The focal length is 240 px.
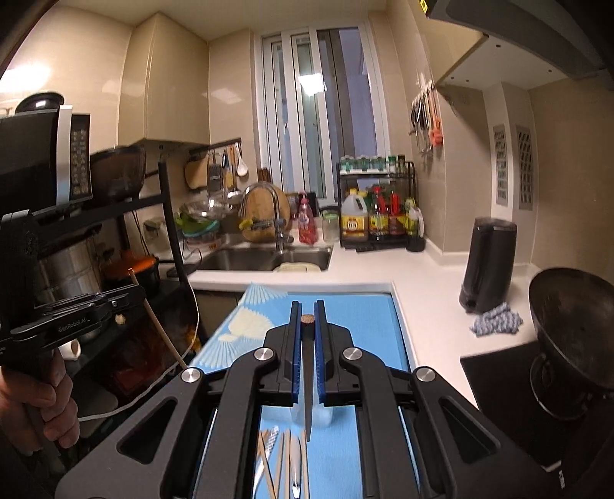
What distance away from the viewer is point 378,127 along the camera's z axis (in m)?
1.18

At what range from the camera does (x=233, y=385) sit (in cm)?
6.2

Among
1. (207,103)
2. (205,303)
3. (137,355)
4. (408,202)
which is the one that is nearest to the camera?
(137,355)

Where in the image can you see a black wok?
(572, 330)

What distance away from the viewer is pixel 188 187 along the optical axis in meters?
1.39

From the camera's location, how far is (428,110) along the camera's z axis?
71.6 cm

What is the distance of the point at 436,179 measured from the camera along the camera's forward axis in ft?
2.64

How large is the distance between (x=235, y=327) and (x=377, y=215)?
820mm

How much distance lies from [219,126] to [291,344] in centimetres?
152.7

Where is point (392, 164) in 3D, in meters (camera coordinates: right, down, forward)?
(0.431, -0.437, 1.074)

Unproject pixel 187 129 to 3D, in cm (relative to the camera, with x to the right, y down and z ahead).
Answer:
(-66.7, -67.9, 106.2)

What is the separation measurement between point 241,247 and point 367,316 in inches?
36.29

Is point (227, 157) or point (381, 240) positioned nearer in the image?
point (381, 240)

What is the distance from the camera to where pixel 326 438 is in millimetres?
312

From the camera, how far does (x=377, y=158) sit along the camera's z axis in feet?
3.48

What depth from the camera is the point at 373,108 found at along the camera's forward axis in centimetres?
115.4

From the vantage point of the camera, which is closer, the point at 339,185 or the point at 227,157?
the point at 339,185

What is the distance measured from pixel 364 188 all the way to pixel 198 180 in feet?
3.37
